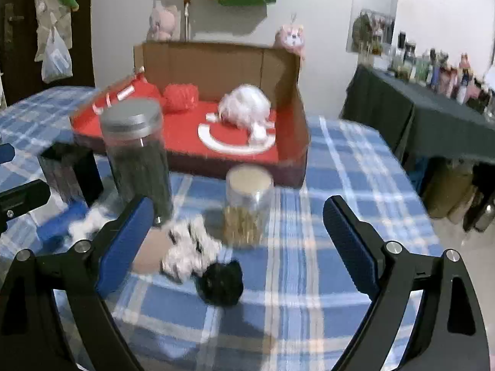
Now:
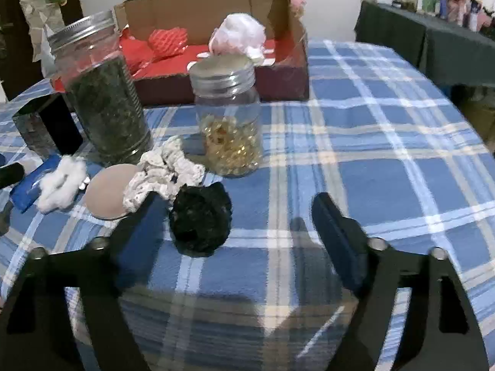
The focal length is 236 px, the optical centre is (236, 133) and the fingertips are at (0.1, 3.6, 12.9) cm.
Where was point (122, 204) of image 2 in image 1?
[161, 267]
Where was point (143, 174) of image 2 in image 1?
[176, 244]
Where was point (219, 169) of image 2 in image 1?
[231, 244]
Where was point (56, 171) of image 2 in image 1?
[85, 220]
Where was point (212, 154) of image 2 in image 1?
[227, 233]
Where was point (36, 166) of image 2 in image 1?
[58, 206]
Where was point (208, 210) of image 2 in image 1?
[234, 283]
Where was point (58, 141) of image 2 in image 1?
[85, 191]
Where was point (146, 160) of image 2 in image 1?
[176, 231]
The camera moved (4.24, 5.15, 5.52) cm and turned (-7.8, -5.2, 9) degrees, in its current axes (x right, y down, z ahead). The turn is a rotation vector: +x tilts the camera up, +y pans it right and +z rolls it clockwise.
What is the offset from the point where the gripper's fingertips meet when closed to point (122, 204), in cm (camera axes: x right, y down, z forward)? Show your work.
In image 1: (161, 267)
Lens distortion: noticeable, but triangulation still works here
With the camera's turn undone = (161, 267) rotated by (7.8, 5.2, -9) degrees = (205, 233)
Shift in x = 205 - 122 = 83 px
Pixels from centre = 205 - 236 = -31 px
Depth = (focal length · move right - pixels from centre · move ahead) / shift = (236 · 4.24 - (-31) · 5.52) / 83 = (1000.64 - (-171.12)) / 83 = 1171.76 / 83 = 14.1 cm
Right of the camera ≈ -7.7 cm
Down from the camera ≈ 4.8 cm
Offset = (right, down, depth) - fingertips = (-7.7, 4.8, 14.1) - (0.1, 3.6, 12.9) = (-7.8, 1.2, 1.2) cm
Would closing now pinch that exact spot? no
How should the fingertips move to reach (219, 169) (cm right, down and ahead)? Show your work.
In image 1: (231, 244)
Lens distortion: small
With the camera's turn undone = (231, 244) rotated by (7.8, 5.2, -9) degrees = (266, 205)
Shift in x = 266 - 219 = 47 px
Pixels from centre = 266 - 236 = 30 px
Depth = (focal length · move right - pixels from centre · move ahead) / shift = (236 · 4.24 - 30 · 5.52) / 47 = (1000.64 - 165.6) / 47 = 835.04 / 47 = 17.8 cm
Right of the camera = (x - centre x) · depth / focal length = (219 - 236) · 17.8 / 236 = -1.3 cm
Down from the camera = (y - centre y) · depth / focal length = (169 - 133) · 17.8 / 236 = 2.7 cm
Offset = (right, down, depth) - fingertips = (-1.3, 2.7, 17.8) - (0.1, 3.6, 12.9) = (-1.4, -0.9, 4.9) cm
Would closing now pinch that exact spot? no
